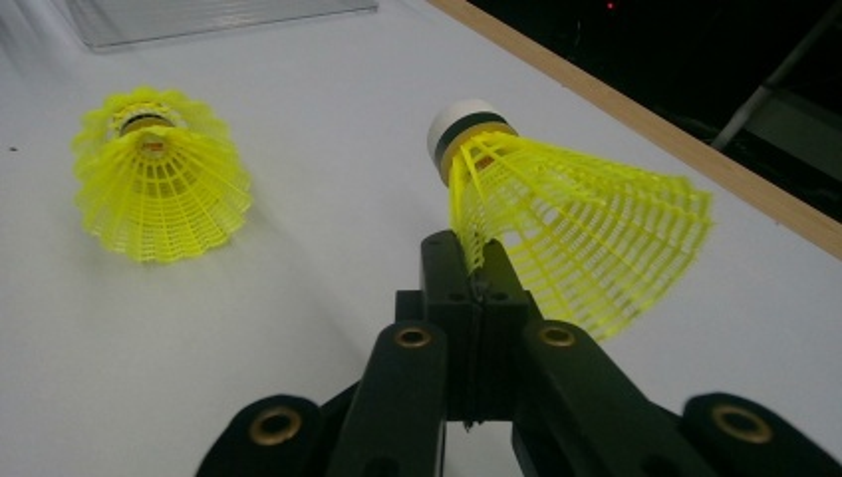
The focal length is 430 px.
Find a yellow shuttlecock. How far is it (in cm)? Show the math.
Location: (161, 197)
Edge pixels: (155, 91), (168, 261)
Span in the image = sqrt((168 - 155)^2 + (261 - 91)^2) = 170 px
True span: about 7.8 cm
Depth = focal length * true span / span in the image = 430 * 7.8 / 170 = 19.7 cm
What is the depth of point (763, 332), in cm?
24.0
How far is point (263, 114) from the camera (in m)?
0.28
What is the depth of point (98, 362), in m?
0.16
